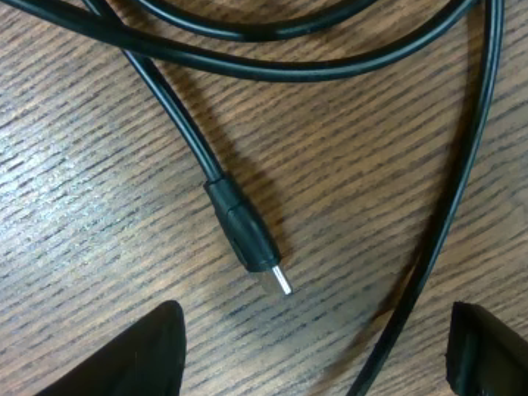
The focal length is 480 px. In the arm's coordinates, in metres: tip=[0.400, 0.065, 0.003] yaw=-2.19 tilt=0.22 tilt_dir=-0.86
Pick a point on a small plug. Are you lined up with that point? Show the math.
Small plug: at (244, 237)
Spot straight below the gripper: (321, 290)
Error right in the image ≈ -0.017 m
Error up in the image ≈ 0.015 m
Image right, in the arm's axes = (cos(yaw), sin(yaw)) = (cos(-2.19), sin(-2.19)) = (-0.580, -0.814)
Image up, in the arm's axes = (-sin(yaw), cos(yaw)) = (0.814, -0.580)
Move = error right × image right + error up × image up = -0.017 × (-0.580, -0.814) + 0.015 × (0.814, -0.580) = (0.022, 0.005) m
Goal = tip + move = (0.400, 0.065) + (0.022, 0.005) = (0.422, 0.070) m
Distance to move = √(0.022² + 0.005²) = 0.023 m
Lined up (within 0.02 m)? 0.023 ≥ 0.02, so no
